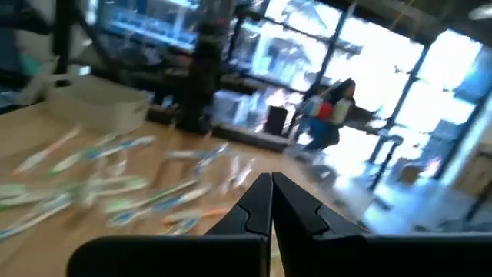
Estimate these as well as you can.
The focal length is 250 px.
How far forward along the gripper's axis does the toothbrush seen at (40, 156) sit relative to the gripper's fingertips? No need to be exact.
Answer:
260 mm along the approach axis.
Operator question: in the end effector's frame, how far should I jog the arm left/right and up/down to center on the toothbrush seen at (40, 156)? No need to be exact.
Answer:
Shift 347 mm to the left and 109 mm down.
